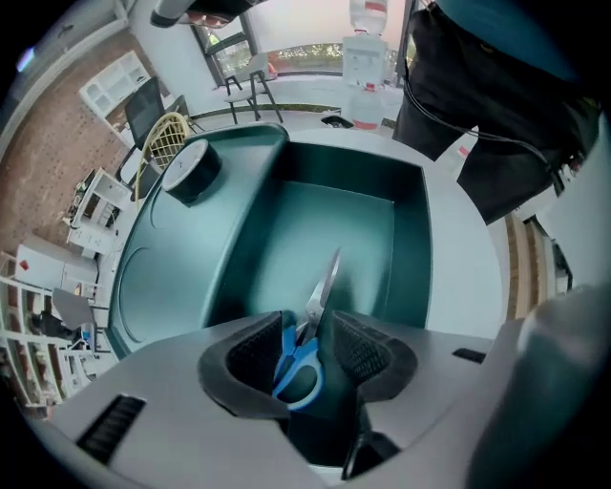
### Need depth of the spot at pixel <255, 113> from the camera. A rough figure will do. Answer in a sentence.
The spot at pixel <255, 113> has a depth from the camera of 1.6 m.

### The spot at pixel <375, 120> closer than 3 m to the lens? Return a boolean.
True

### please estimate depth for the spot at pixel <365, 116>
A rough figure will do. Answer in a sentence.
From where the picture was taken, the spot at pixel <365, 116> is about 1.2 m away.

### The spot at pixel <220, 125> — depth? A rough figure will do. Answer in a sentence.
From the viewpoint of this photo, the spot at pixel <220, 125> is 2.5 m away.

### distance from camera to the spot at pixel <201, 127>? A rough figure will do. Answer in a sentence.
The range from the camera to the spot at pixel <201, 127> is 2.6 m.

### Not the pixel distance, the real one: how far is the spot at pixel <255, 113> from the spot at pixel <201, 127>? A rough figure will do. Answer in a sentence.
In the real scene, the spot at pixel <255, 113> and the spot at pixel <201, 127> are separated by 2.4 m, point to point.

